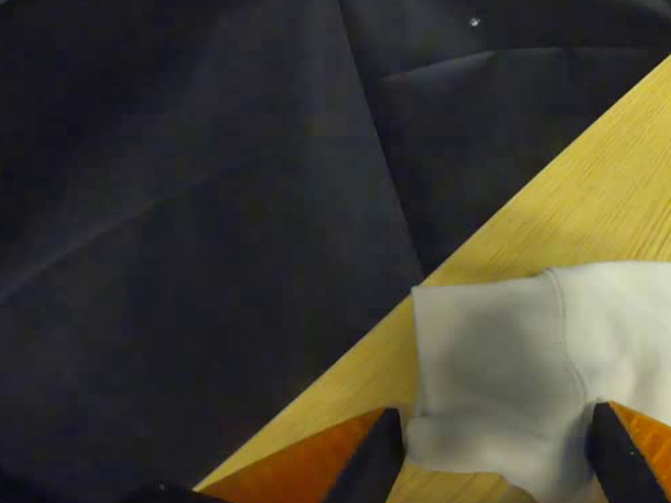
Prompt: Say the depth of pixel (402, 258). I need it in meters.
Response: Around 0.631m

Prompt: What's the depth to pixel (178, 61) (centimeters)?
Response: Around 41.9cm

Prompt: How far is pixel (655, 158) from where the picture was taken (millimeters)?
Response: Around 215mm

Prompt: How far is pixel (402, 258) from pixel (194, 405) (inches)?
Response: Around 16.1in

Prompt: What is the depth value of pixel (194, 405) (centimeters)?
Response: Around 59.1cm

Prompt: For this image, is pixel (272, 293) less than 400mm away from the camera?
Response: Nope

